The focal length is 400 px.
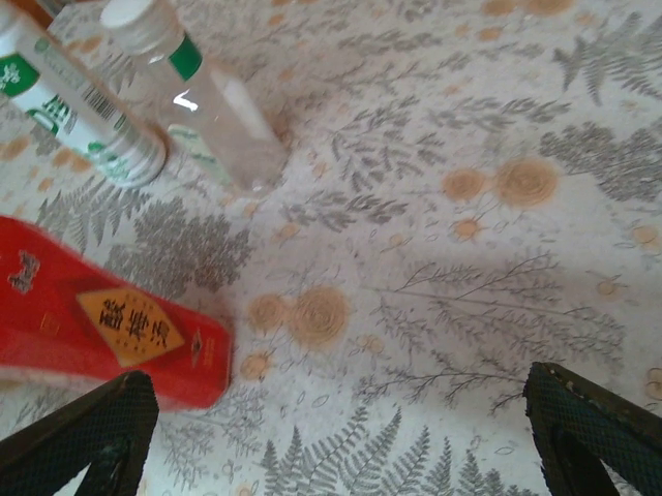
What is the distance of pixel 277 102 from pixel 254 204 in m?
0.121

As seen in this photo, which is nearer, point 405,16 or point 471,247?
point 471,247

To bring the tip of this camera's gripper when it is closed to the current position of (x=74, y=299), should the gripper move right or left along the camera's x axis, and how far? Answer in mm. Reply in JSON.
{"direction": "left", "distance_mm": 115}

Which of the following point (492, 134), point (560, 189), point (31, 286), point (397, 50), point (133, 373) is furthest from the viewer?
point (397, 50)

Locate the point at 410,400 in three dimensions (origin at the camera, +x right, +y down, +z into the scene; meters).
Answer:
(0.046, 0.089, 0.240)

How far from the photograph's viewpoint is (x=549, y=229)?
261mm

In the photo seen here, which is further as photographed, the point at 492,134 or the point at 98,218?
the point at 98,218

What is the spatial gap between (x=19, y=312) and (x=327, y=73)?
1.113 ft

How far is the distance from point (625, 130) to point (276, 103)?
29.5 centimetres

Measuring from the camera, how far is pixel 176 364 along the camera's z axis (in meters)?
0.229

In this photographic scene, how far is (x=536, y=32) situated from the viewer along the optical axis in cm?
34.1

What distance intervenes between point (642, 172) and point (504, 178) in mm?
84

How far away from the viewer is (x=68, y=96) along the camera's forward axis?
31.8cm

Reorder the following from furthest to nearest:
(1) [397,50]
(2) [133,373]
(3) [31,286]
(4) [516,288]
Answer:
(1) [397,50], (4) [516,288], (3) [31,286], (2) [133,373]

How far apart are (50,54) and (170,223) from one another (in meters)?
0.155

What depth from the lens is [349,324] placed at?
0.274m

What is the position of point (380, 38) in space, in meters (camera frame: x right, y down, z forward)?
(0.047, -0.213, 0.400)

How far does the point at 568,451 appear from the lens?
0.082m

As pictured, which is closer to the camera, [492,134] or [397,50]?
[492,134]

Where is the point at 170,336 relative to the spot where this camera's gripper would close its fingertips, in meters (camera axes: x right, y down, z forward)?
(-0.094, 0.016, 0.133)

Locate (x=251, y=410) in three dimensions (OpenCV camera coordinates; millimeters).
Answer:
(-54, 106, 267)

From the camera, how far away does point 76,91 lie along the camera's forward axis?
321 millimetres

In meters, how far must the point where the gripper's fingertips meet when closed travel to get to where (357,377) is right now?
0.168

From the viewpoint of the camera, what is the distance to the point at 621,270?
9.31 inches

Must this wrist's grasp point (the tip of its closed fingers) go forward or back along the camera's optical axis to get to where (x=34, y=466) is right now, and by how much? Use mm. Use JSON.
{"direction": "back", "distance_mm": 37}

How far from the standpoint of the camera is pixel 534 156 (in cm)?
28.8

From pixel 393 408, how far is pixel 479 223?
5.35 inches
